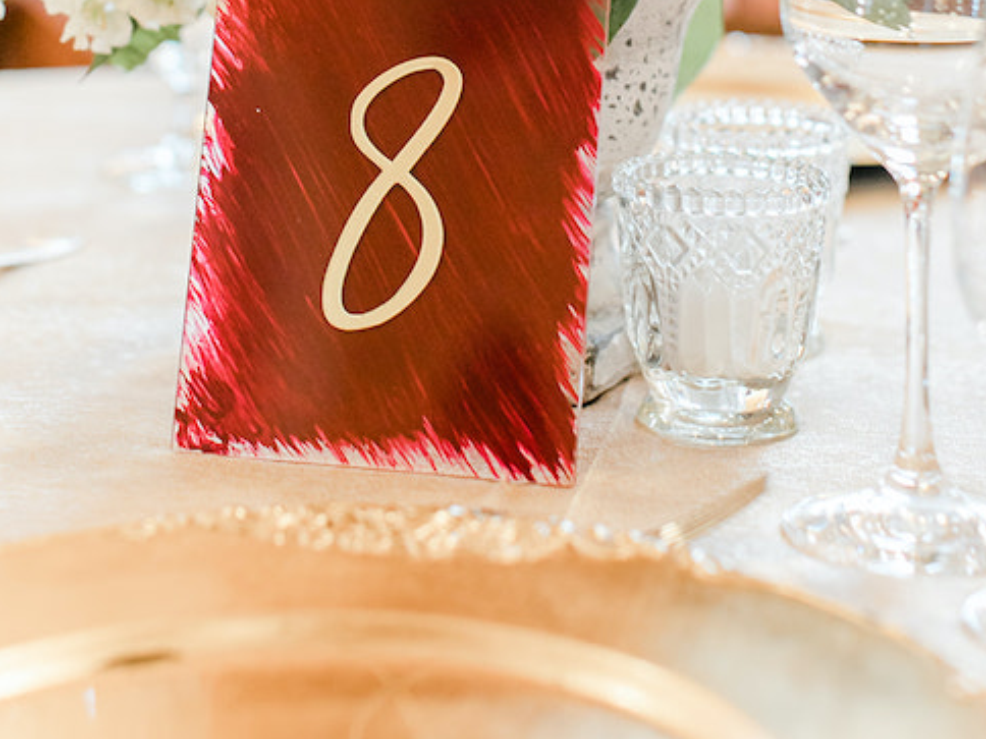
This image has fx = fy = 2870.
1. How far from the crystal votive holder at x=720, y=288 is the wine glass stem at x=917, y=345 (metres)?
They're about 0.069 metres apart.
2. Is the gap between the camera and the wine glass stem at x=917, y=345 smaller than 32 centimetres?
no
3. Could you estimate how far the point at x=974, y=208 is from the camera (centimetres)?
About 67.0 centimetres.
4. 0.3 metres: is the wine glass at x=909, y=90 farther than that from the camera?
yes
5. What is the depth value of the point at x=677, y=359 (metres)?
Roughly 0.793 metres.
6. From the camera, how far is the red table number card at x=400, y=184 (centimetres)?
78.8 centimetres or so.
